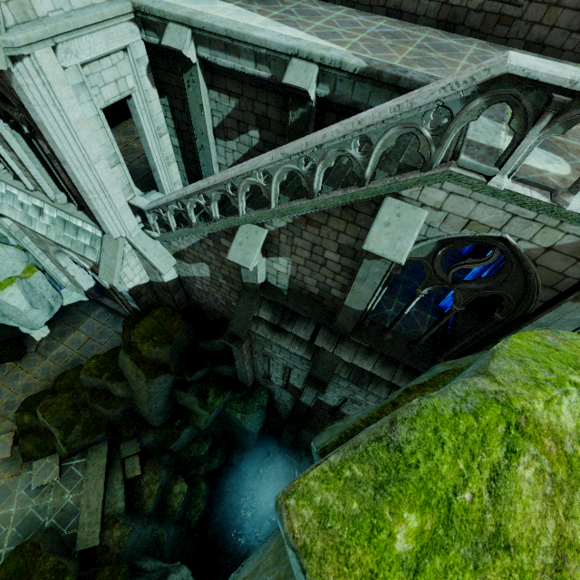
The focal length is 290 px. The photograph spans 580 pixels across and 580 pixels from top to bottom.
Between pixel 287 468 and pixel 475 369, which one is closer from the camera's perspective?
pixel 475 369

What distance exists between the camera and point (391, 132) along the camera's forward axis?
4.32m

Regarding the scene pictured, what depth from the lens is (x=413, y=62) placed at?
625cm

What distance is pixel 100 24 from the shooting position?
21.5ft

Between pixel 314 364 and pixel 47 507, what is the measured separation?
40.8 ft

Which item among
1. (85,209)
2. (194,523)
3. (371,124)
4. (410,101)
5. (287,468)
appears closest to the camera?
(410,101)

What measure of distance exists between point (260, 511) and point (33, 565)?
37.5ft

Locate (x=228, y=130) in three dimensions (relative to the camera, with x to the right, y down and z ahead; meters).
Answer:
(-1.85, -4.81, 8.77)

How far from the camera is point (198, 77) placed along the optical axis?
301 inches

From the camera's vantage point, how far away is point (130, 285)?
11.2 metres

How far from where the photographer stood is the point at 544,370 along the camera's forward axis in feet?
10.0

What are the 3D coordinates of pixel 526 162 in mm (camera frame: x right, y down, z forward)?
(3569, -1917, 4367)

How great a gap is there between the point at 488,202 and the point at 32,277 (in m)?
17.7

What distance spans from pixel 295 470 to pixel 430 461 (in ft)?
66.6

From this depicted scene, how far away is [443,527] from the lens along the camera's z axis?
2207 mm

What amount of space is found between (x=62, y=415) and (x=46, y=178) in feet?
29.7

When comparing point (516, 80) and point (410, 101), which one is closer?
point (516, 80)

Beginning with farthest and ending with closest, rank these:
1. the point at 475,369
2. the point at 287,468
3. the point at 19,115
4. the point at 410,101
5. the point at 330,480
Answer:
the point at 287,468, the point at 19,115, the point at 410,101, the point at 475,369, the point at 330,480

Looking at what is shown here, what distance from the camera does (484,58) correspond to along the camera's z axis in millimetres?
6750

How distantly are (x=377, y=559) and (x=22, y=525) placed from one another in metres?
16.1

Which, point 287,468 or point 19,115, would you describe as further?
point 287,468

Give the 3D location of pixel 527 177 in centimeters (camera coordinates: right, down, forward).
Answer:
(341, -162, 415)

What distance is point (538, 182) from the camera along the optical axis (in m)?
4.10
